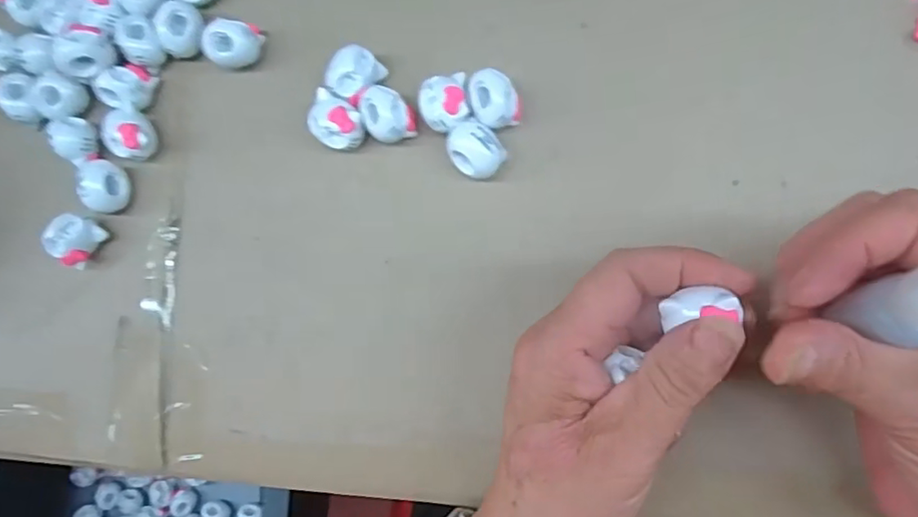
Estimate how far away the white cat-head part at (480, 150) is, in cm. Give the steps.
Endpoints: (455, 125), (495, 175)
Actual span ≈ 3.0 cm
Span in the image = √((495 - 455)² + (175 - 125)²) = 64 px
Focal length ≈ 590 px
Distance from the camera = focal length × actual span / span in the image = 590 × 3.0 / 64 = 27.7 cm
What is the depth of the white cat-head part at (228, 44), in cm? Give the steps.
Endpoints: (200, 44), (264, 44)
Actual span ≈ 3.2 cm
Span in the image = 264 - 200 = 64 px
Distance from the camera = focal length × actual span / span in the image = 590 × 3.2 / 64 = 29.5 cm
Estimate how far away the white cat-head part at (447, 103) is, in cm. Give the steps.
Endpoints: (444, 75), (444, 134)
Actual span ≈ 2.7 cm
Span in the image = 134 - 75 = 59 px
Distance from the camera = focal length × actual span / span in the image = 590 × 2.7 / 59 = 27.0 cm
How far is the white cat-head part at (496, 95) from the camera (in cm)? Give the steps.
Endpoints: (493, 68), (493, 130)
Actual span ≈ 2.8 cm
Span in the image = 130 - 68 = 62 px
Distance from the camera = focal length × actual span / span in the image = 590 × 2.8 / 62 = 26.6 cm
